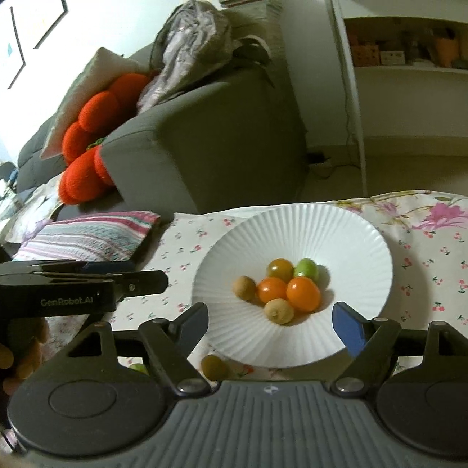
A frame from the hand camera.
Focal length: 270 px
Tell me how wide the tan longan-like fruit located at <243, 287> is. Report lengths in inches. 1.0 inches
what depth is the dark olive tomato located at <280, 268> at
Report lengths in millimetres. 291 millimetres
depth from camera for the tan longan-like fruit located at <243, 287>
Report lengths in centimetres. 27.7 centimetres
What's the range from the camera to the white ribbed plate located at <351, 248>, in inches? 11.3 inches
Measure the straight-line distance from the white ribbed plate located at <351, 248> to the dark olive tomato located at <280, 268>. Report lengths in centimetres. 8.2 centimetres
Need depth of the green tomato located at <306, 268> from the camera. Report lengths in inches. 11.1 inches
